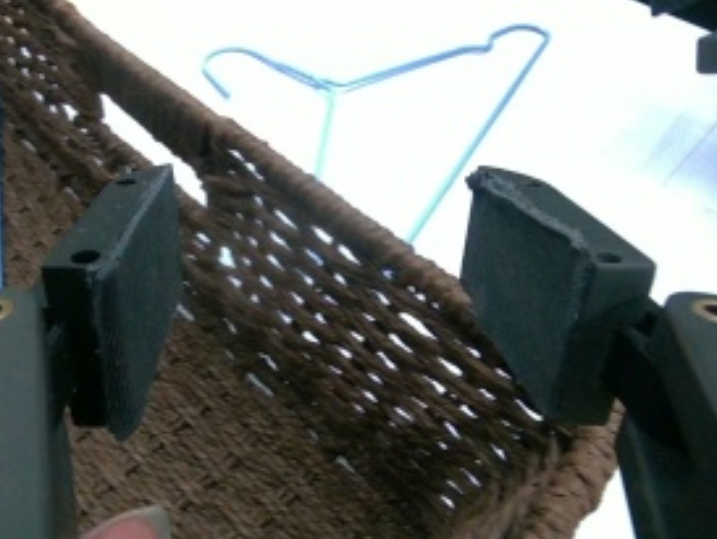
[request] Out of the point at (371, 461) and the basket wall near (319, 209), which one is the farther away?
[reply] That's the point at (371, 461).
